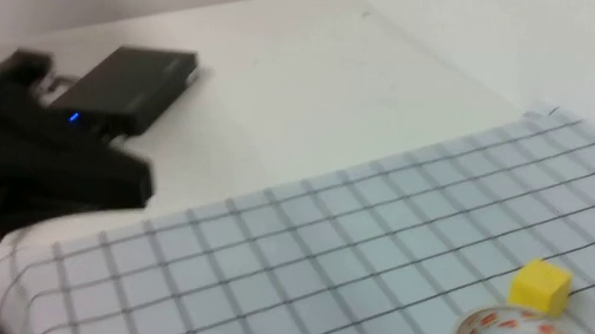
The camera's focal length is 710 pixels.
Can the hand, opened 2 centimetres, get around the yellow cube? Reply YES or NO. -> NO
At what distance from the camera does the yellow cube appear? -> 54.8 centimetres
